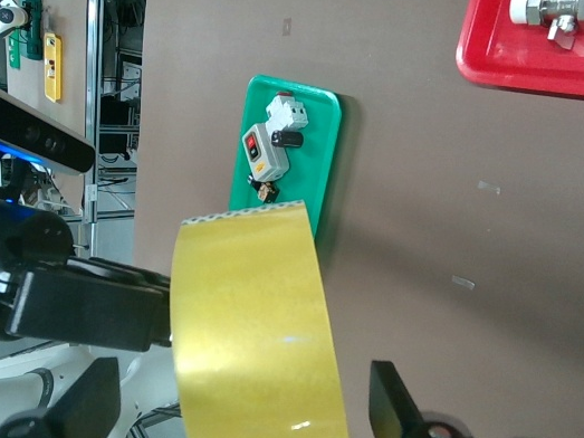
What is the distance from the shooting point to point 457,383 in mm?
593

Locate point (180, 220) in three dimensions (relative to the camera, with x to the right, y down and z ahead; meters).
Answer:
(-0.313, 0.005, 1.200)

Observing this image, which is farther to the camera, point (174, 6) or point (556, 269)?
point (174, 6)

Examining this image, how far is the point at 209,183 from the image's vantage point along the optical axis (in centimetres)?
106.3

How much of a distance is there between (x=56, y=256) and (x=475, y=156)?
48.2 centimetres

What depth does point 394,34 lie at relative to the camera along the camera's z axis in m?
0.623

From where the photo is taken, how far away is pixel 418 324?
2.079 ft

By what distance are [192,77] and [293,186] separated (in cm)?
48.3

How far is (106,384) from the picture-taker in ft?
0.453

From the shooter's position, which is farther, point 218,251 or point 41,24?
point 41,24

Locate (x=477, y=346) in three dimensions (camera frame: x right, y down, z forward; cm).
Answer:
(23.9, 16.5, 56.6)

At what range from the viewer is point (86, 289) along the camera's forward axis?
20.2 cm

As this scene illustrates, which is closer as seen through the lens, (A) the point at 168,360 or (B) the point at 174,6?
(A) the point at 168,360

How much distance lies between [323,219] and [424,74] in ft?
0.961

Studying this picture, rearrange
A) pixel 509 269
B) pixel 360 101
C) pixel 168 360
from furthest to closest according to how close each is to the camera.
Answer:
pixel 168 360
pixel 360 101
pixel 509 269

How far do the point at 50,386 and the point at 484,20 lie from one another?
2.828 feet

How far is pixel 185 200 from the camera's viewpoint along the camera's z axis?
1.167 m

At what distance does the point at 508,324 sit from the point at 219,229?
1.601ft

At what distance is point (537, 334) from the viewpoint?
509mm

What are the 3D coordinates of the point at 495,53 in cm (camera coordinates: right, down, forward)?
(23.7, -19.4, 50.7)

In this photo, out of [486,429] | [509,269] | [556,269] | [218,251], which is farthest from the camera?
[486,429]

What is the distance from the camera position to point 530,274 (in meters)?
0.510

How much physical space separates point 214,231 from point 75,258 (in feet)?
0.407
